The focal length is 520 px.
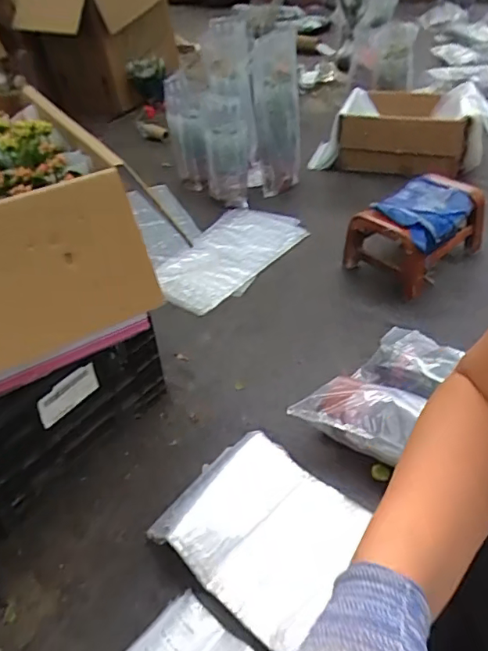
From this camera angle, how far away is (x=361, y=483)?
2.948 ft

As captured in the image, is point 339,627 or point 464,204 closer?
point 339,627

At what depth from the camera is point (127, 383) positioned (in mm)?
985

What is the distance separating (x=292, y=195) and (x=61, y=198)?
116.0 cm

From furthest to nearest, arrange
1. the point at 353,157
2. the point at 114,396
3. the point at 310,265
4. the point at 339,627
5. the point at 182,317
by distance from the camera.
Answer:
the point at 353,157, the point at 310,265, the point at 182,317, the point at 114,396, the point at 339,627

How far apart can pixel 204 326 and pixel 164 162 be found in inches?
43.29

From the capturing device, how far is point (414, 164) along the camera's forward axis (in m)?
1.682

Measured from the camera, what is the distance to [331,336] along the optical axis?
1.188 meters

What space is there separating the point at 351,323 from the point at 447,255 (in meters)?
0.356

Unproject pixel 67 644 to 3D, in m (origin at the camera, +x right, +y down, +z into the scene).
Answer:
(-0.251, 0.453, 0.738)

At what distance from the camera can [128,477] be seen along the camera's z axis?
0.891 m

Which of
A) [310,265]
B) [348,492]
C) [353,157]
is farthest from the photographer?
[353,157]

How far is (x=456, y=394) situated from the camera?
1.195ft

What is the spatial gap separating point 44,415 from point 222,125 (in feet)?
3.433

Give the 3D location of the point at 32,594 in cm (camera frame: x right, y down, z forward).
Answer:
(-30.8, 39.2, 75.7)

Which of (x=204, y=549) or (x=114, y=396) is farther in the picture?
(x=114, y=396)

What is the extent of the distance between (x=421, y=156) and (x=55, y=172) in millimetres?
1286

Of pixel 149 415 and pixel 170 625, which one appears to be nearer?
pixel 170 625

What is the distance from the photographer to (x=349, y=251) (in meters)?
1.354

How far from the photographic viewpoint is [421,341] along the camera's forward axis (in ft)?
3.457

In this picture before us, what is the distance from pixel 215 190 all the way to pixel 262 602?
4.230 ft

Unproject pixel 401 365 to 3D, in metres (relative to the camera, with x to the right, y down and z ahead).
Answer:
(0.308, 0.079, 1.014)

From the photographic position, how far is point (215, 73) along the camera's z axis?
5.489 ft
